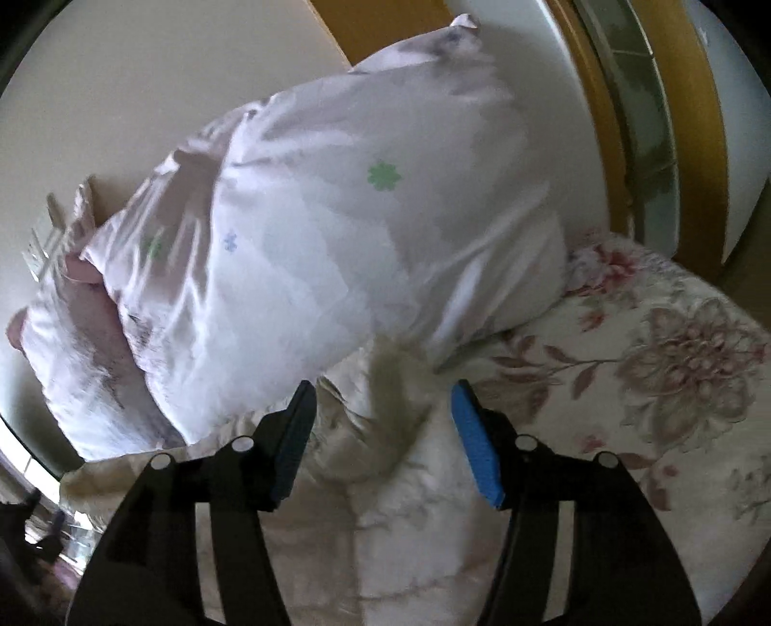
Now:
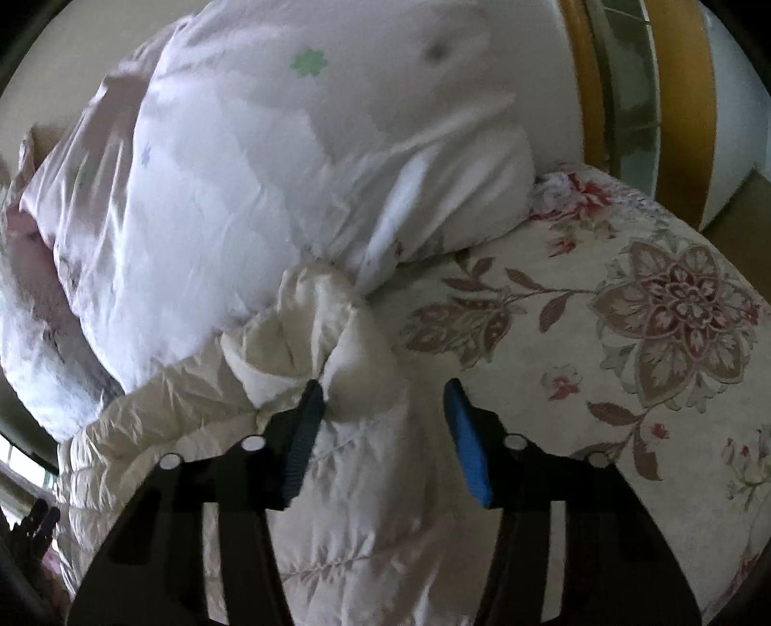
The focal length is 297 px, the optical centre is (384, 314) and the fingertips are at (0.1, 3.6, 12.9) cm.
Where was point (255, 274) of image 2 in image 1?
[339, 357]
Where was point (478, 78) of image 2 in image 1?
[519, 179]
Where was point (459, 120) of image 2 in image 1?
[507, 222]
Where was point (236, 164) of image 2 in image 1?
[325, 267]
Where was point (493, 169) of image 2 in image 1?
[533, 260]
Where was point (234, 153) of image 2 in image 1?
[322, 257]
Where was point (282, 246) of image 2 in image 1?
[364, 336]
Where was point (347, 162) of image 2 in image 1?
[420, 268]
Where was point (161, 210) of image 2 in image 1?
[249, 296]
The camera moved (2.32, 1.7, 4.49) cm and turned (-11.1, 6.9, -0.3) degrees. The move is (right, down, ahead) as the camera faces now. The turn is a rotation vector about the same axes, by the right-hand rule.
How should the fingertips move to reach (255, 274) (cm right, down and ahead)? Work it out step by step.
Match in image 1: (339, 357)
Lens distortion: too large to triangulate
Estimated depth ≈ 18.6 cm
Right of the camera ≈ -8.7 cm
Down from the camera ≈ -2.7 cm
From the fingertips = (right, down, depth) − fingertips = (-8.7, -2.7, 18.6) − (0.1, 3.6, 12.9) = (-8.8, -6.3, 5.7) cm
Between the fingers? no
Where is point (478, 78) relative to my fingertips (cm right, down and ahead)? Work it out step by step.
Match in image 1: (519, 179)
Lens distortion: too large to triangulate
Estimated depth ≈ 16.2 cm
Right of the camera ≈ 7.1 cm
Down from the camera ≈ -17.8 cm
From the fingertips = (right, down, depth) − fingertips = (7.1, -17.8, 16.2) − (0.1, 3.6, 12.9) = (7.0, -21.4, 3.3) cm
Between the fingers? no
